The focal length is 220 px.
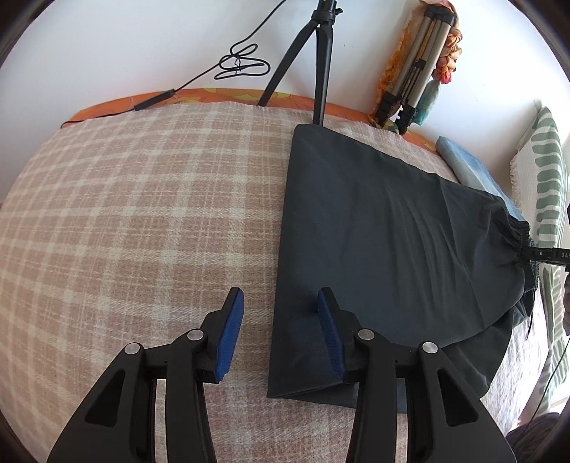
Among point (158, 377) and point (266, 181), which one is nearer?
point (158, 377)

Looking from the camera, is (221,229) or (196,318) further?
(221,229)

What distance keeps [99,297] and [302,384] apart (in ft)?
0.46

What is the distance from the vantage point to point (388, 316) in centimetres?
13.3

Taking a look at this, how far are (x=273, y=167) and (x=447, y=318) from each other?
0.688 ft

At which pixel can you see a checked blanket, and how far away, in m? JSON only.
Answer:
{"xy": [143, 214], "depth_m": 0.145}

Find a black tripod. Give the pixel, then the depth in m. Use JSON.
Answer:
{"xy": [321, 53], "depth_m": 0.199}

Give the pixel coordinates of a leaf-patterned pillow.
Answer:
[545,185]

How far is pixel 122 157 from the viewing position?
17.4cm

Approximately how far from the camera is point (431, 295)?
0.15m

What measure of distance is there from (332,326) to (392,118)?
0.40m

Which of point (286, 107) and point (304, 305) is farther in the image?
point (286, 107)

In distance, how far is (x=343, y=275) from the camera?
14.3cm

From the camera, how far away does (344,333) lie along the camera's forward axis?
3.10 inches

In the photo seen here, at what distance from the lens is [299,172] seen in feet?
0.60

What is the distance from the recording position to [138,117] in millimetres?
219

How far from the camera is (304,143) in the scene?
0.21 meters

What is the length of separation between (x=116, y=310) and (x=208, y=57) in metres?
0.38

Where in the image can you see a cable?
(242,64)

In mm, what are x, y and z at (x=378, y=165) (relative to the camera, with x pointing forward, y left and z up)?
(218, -109, 78)

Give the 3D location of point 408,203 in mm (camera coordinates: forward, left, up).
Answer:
(198, -132, 33)
